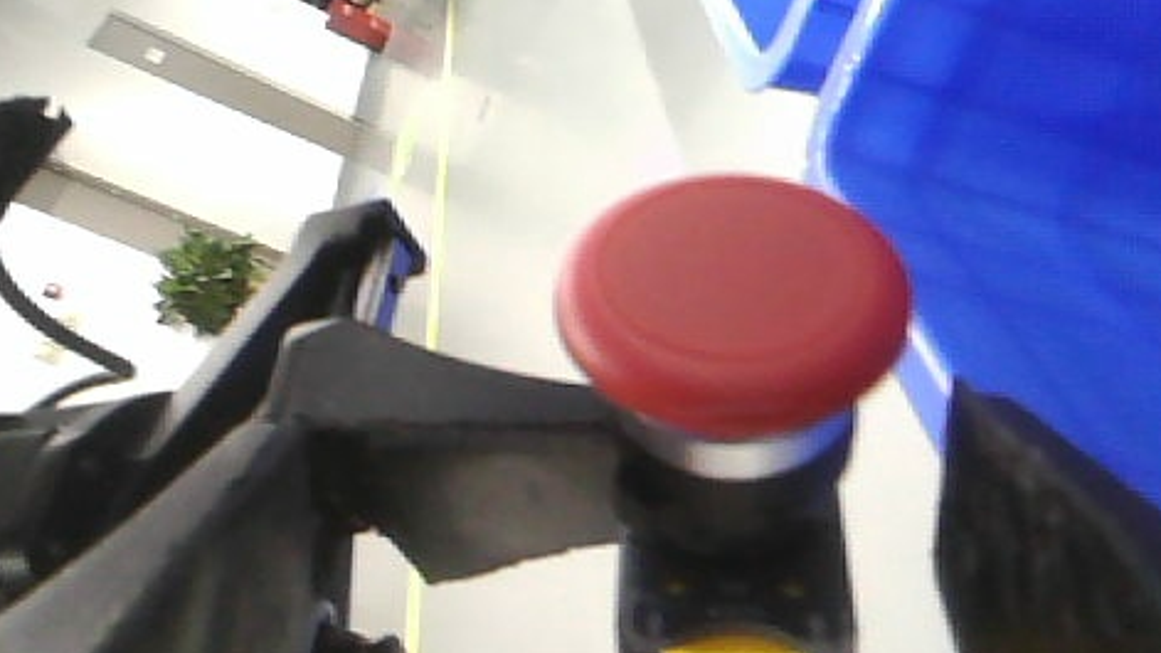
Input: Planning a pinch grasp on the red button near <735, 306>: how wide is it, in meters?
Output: approx. 0.037m
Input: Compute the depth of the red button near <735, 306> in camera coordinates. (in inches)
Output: approx. 5.0in
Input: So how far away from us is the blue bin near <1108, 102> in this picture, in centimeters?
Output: approx. 36.6cm
